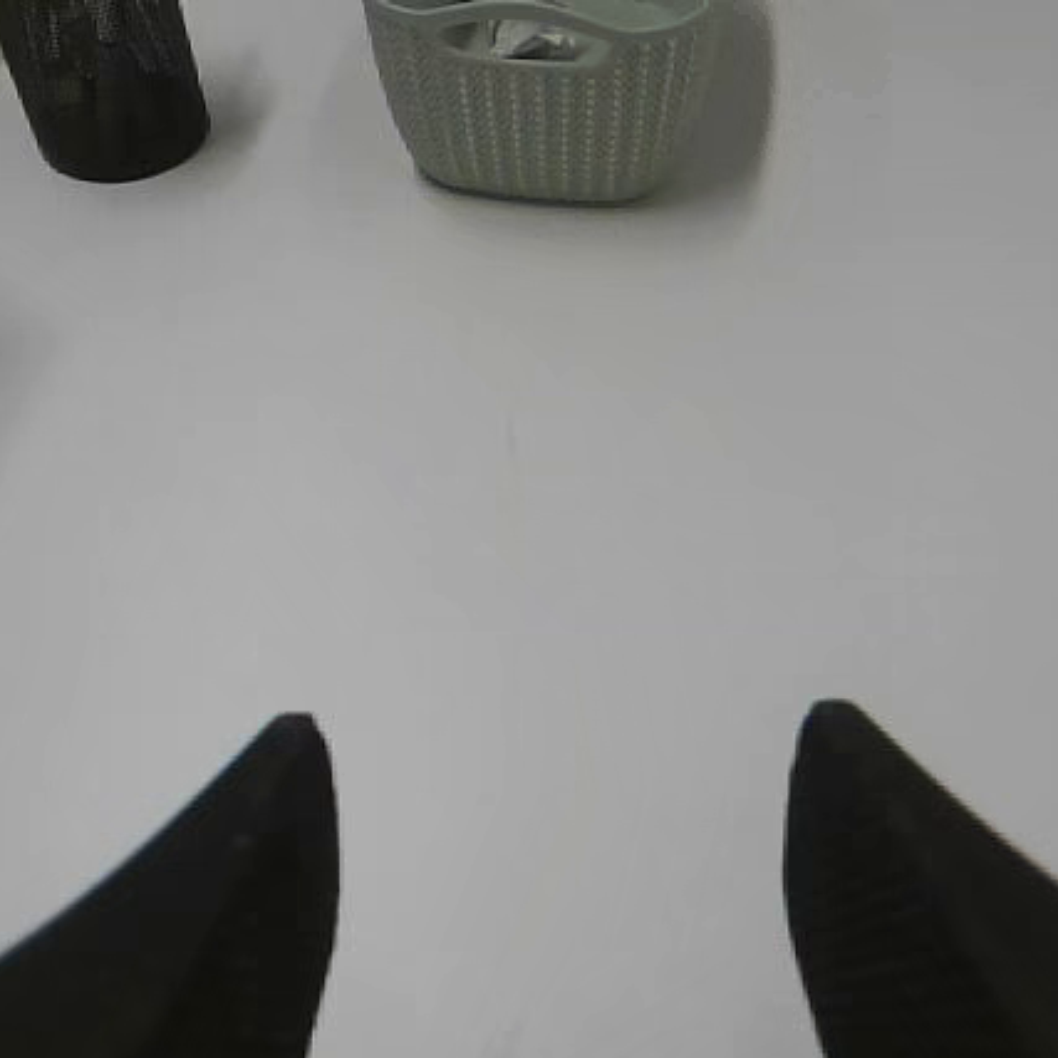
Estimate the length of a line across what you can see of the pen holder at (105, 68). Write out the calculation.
Physical span ≈ 7.4 cm
Edges: (22, 99), (193, 57)
Apparent span = √((193 - 22)² + (99 - 57)²) = 176 px
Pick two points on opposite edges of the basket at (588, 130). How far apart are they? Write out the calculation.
Physical span ≈ 13.0 cm
Edges: (390, 101), (702, 101)
Apparent span = 702 - 390 = 312 px
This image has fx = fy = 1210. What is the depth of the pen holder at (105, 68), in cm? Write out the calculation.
Distance from the camera = focal length × physical span / apparent span = 1210 × 7.4 / 176 = 50.9 cm
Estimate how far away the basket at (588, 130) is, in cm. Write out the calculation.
Distance from the camera = focal length × physical span / apparent span = 1210 × 13.0 / 312 = 50.4 cm
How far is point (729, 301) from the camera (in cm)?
49.4
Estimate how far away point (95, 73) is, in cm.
51.1
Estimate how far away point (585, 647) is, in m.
0.387
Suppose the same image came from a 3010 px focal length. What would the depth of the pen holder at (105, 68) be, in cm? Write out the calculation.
Distance from the camera = focal length × physical span / apparent span = 3010 × 7.4 / 176 = 126.6 cm
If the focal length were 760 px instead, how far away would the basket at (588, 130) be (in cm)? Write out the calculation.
Distance from the camera = focal length × physical span / apparent span = 760 × 13.0 / 312 = 31.7 cm
